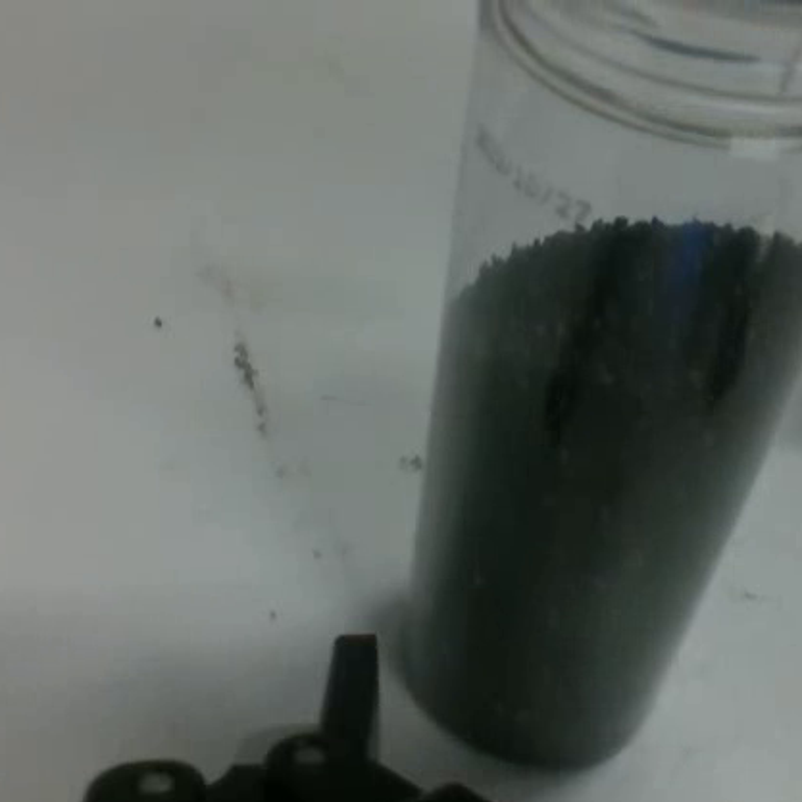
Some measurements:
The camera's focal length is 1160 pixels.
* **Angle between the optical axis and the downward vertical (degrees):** 45
